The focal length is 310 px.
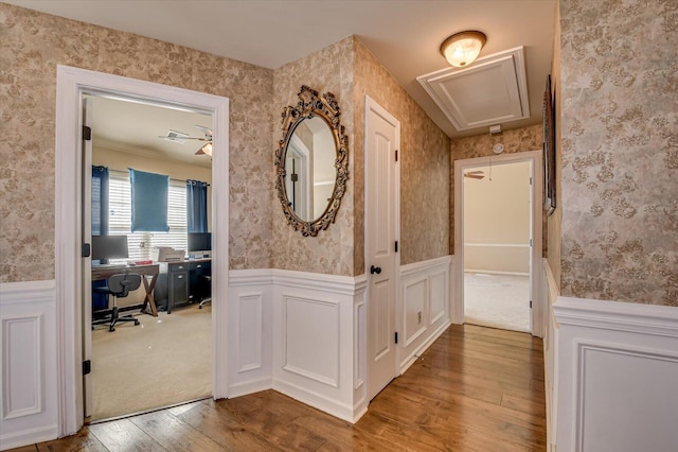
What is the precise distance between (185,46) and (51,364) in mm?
2233

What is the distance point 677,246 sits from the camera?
1.12m

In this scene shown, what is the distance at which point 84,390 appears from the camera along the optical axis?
6.51ft

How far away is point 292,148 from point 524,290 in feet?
19.6

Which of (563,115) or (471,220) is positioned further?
(471,220)

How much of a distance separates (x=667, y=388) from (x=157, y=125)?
4.84m

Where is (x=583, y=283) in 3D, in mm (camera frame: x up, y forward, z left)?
(-237, 1260, -1004)

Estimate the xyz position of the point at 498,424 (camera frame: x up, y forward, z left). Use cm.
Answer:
(-128, 198, -103)

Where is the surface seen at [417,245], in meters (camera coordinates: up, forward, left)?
(-0.20, 3.13, -0.81)

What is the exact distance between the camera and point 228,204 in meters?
2.29

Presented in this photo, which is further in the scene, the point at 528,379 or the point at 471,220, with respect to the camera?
the point at 471,220

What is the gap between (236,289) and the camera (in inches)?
91.6

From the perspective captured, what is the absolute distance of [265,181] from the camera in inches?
97.0

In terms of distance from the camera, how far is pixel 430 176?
3510 millimetres

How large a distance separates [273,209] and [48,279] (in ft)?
4.75

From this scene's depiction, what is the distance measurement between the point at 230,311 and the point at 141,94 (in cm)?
162

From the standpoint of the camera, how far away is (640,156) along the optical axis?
117cm

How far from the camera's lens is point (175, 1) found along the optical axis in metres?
1.73

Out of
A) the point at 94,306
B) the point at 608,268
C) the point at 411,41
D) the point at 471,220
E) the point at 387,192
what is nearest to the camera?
the point at 608,268

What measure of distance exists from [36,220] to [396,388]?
8.77 feet

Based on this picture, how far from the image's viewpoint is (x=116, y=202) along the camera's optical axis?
188 inches

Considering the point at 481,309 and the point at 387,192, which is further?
the point at 481,309

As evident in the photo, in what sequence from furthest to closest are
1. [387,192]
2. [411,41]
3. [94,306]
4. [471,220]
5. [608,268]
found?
1. [471,220]
2. [94,306]
3. [387,192]
4. [411,41]
5. [608,268]
